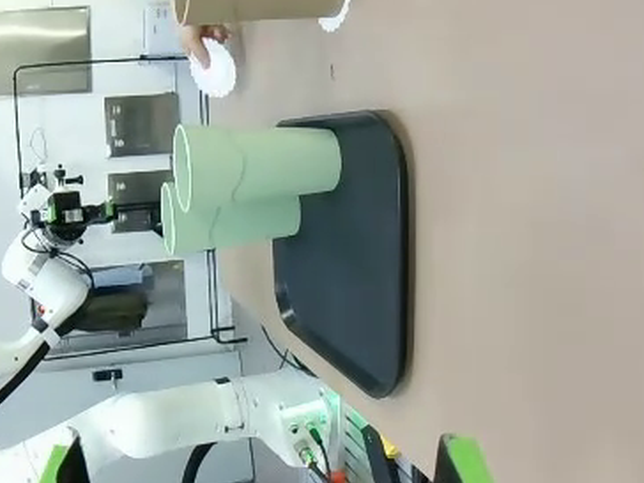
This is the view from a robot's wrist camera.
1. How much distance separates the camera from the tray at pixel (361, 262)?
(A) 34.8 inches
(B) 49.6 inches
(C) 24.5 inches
C
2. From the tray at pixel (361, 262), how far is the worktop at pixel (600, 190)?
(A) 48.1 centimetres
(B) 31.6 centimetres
B
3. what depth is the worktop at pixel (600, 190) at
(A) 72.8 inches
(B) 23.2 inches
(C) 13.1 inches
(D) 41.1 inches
C
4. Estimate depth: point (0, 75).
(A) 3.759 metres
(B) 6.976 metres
A
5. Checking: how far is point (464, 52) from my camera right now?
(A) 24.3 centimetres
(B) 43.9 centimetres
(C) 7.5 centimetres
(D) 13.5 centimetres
B
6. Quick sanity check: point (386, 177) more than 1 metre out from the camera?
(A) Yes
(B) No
B
